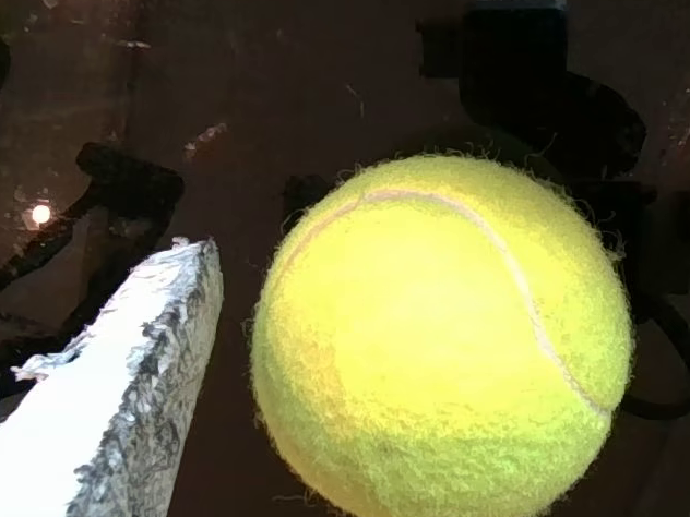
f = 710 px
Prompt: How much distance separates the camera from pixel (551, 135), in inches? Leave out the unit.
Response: 5.6

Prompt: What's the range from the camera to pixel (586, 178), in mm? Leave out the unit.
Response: 142

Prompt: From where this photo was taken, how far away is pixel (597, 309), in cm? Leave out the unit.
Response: 10.0

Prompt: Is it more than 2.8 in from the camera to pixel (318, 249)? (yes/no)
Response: yes

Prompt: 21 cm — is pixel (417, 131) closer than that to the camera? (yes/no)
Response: yes

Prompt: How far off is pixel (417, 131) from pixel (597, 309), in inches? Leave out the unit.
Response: 2.4

